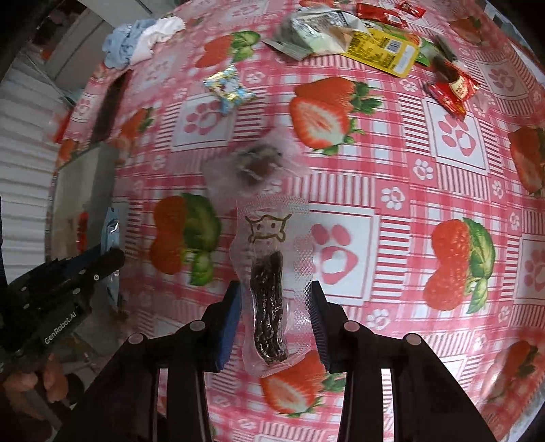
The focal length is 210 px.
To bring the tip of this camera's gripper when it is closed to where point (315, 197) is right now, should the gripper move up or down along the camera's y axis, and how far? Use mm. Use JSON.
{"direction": "up", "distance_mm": 63}

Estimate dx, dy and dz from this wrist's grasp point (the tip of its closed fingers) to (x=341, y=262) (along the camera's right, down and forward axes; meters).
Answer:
(0.048, -0.014, 0.017)

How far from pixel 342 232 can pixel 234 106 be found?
0.486 feet

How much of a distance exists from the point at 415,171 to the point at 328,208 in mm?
80

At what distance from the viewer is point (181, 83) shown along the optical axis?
19.6 cm

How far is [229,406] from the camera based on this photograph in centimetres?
16.0

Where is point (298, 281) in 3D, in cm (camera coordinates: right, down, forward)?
(1.4, 2.8, 11.8)

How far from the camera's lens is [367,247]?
142 millimetres

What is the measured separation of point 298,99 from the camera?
16.0 centimetres

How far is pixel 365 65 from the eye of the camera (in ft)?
0.48

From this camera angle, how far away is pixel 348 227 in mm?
146

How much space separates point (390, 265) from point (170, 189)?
205mm

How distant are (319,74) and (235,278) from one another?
203 millimetres

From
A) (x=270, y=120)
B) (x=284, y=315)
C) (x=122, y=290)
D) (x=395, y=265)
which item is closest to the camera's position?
(x=284, y=315)

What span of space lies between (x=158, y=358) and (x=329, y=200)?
0.471 feet

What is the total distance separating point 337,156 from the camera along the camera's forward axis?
151 millimetres

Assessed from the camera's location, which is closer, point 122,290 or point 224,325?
point 224,325

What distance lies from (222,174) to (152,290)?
139 millimetres

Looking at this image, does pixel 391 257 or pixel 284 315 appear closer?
pixel 284 315

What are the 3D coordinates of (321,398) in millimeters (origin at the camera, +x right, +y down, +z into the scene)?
(42, 149, 141)

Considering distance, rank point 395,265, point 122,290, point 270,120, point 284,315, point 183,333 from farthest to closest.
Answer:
point 122,290 > point 270,120 > point 395,265 > point 284,315 > point 183,333

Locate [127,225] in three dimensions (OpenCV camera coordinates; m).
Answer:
(-0.171, -0.008, 0.201)

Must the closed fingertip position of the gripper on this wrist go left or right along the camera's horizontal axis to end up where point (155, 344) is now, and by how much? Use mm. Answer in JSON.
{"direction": "left", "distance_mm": 49}

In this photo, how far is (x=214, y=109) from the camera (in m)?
0.18

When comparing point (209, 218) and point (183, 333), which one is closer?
point (183, 333)

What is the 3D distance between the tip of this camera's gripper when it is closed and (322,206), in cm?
6.9

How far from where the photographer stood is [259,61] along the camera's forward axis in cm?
17.2
